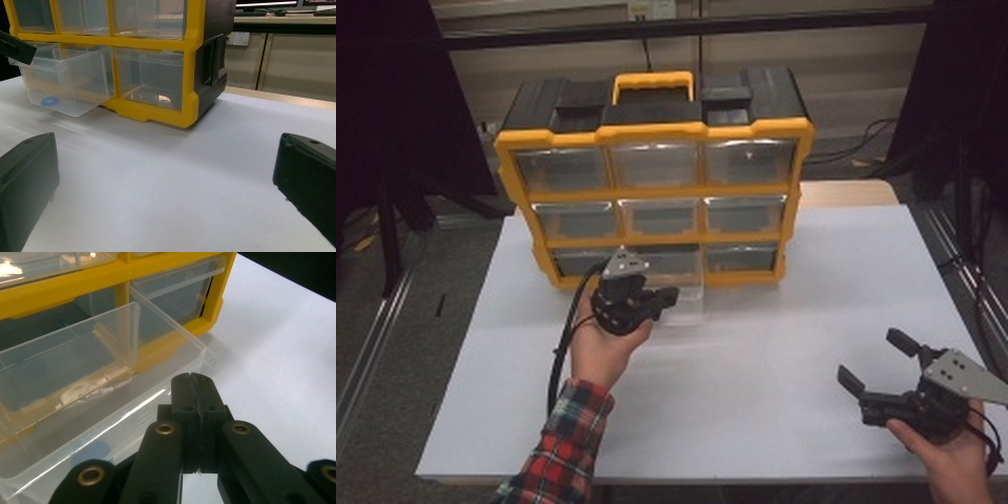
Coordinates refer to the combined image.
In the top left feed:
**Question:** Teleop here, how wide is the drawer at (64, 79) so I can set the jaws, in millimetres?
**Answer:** It's about 131 millimetres across.

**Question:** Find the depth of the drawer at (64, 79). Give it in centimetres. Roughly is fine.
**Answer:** The drawer at (64, 79) sits about 29 centimetres away.

